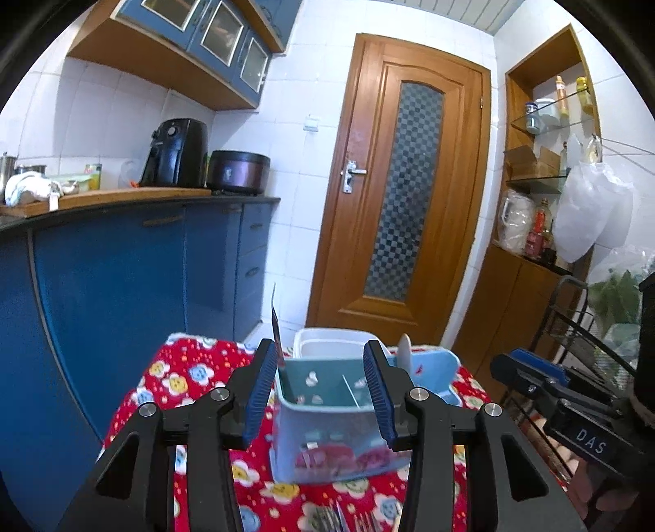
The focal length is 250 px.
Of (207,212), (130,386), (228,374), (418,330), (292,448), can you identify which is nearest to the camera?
(292,448)

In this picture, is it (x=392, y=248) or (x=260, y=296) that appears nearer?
(x=392, y=248)

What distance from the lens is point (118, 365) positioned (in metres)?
0.435

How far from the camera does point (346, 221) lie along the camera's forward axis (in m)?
1.326

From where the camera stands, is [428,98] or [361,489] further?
[428,98]

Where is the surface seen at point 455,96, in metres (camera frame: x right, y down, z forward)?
(0.767, -1.066, 1.022)

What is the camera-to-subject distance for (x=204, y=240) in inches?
30.17

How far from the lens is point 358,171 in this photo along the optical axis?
1.226 metres

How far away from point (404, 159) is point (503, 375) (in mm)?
1323

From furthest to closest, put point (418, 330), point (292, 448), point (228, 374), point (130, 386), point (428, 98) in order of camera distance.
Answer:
point (418, 330) → point (428, 98) → point (130, 386) → point (228, 374) → point (292, 448)

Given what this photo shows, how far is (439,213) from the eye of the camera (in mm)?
1256

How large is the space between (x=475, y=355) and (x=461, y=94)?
1.464m

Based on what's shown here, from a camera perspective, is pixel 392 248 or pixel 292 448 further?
pixel 392 248

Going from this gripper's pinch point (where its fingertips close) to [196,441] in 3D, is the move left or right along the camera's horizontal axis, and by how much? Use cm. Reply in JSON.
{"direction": "left", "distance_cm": 3.5}

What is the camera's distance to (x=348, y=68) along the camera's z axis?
106.3 cm

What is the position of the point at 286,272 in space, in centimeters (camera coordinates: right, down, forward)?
(-21.3, -4.8, 148.7)

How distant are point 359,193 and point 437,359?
1.161 meters

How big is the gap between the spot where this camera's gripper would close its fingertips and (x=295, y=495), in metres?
0.182

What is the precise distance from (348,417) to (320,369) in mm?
62

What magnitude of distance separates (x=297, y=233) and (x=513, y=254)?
3.720 feet

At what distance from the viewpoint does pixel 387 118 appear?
1130 millimetres

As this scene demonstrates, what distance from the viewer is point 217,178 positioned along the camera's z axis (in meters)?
1.043

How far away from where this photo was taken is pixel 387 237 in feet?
4.387

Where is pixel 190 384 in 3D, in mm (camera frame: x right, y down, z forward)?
(-192, 151, 310)

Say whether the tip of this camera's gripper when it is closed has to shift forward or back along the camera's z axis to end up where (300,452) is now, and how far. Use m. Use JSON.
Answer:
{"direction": "forward", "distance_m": 0.044}

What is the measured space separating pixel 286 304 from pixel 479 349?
1.131m

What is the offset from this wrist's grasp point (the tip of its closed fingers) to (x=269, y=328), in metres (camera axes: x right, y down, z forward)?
(-0.338, 0.272, 1.437)
